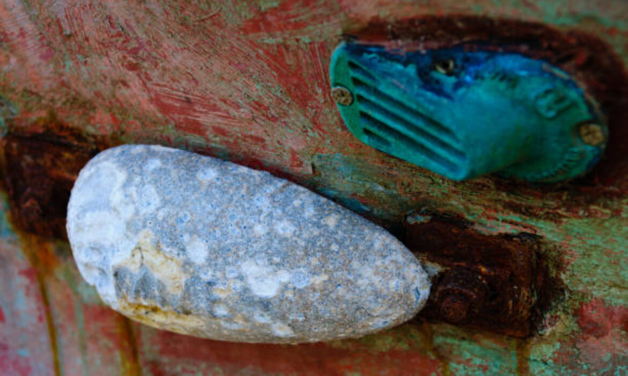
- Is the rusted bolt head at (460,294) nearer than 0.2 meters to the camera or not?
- No
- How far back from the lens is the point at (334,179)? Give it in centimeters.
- 46.2 centimeters
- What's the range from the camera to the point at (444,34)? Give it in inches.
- 15.1 inches
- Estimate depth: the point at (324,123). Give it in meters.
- 0.444 meters
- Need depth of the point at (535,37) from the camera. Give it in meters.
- 0.368 meters
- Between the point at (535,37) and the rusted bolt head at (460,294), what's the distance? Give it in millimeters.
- 143 millimeters
